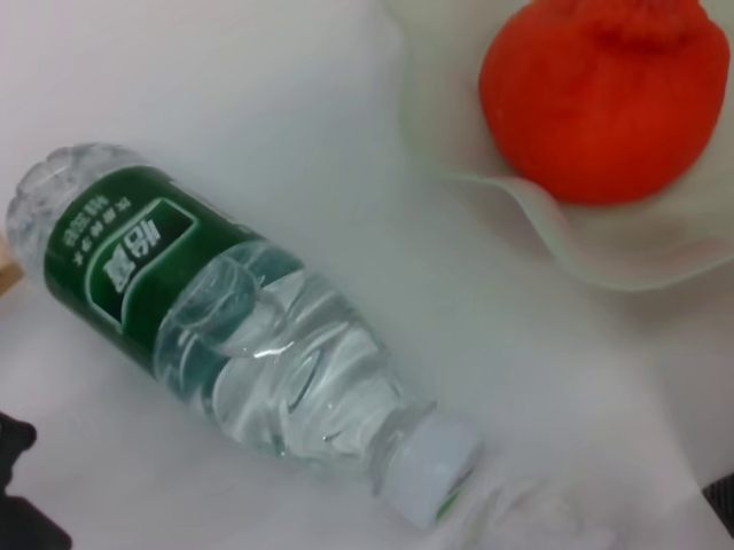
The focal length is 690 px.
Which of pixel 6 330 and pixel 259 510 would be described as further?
pixel 6 330

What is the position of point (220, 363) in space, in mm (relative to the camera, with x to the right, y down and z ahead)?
(-45, 26, 205)

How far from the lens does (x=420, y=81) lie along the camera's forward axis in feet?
1.01

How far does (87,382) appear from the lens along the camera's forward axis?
0.872 ft

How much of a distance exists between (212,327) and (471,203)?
0.12m

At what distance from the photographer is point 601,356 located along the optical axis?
244 mm

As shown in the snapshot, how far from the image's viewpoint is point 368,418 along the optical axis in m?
0.20

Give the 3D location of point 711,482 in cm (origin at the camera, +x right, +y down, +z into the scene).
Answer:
(10.6, 6.5, 22.1)

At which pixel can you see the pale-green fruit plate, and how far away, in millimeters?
(596, 252), 258 millimeters

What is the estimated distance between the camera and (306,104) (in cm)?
31.0

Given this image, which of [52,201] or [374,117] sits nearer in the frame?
[52,201]

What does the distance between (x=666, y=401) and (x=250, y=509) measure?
0.475ft

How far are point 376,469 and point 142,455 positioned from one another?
0.323 ft

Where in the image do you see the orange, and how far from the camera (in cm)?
[602,97], 22.8 cm

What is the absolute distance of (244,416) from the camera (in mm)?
206

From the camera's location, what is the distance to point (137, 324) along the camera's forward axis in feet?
0.70

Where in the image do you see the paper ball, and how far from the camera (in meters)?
[532, 516], 0.225 meters

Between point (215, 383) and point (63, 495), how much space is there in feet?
0.29

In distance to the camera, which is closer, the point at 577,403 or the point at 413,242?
the point at 577,403

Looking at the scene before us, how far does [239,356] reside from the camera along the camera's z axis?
204mm

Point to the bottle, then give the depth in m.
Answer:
(228, 332), 0.205 m
